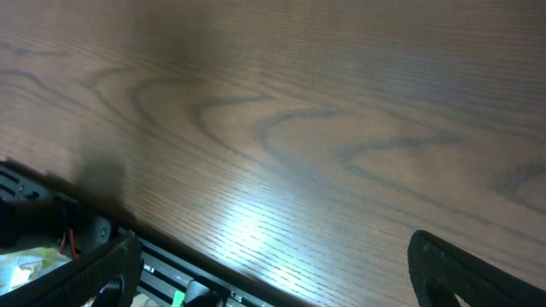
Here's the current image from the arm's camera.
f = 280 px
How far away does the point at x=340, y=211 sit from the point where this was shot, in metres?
0.280
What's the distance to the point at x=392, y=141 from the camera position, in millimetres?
271
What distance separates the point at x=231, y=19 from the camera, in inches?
13.7
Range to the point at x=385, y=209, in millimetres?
266
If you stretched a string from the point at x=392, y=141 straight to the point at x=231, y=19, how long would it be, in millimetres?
243
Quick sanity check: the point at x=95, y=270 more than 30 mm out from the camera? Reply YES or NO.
YES
